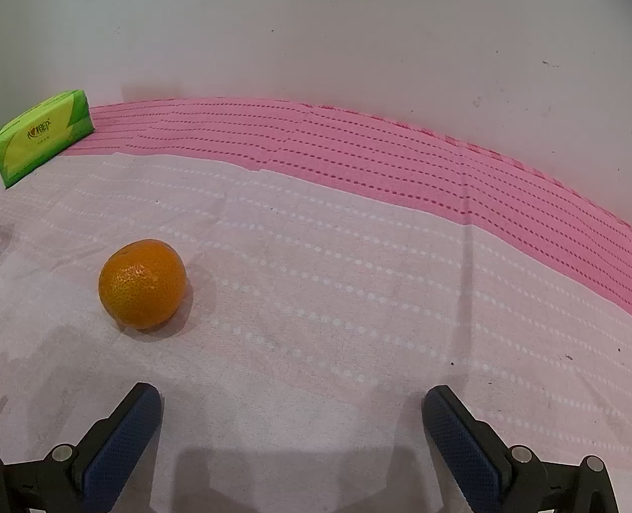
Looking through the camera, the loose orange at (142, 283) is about 0.104 m away.
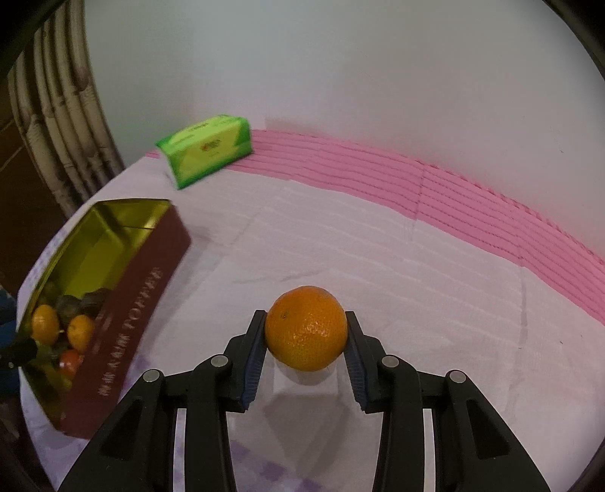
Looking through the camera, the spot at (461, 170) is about 0.276 m away.
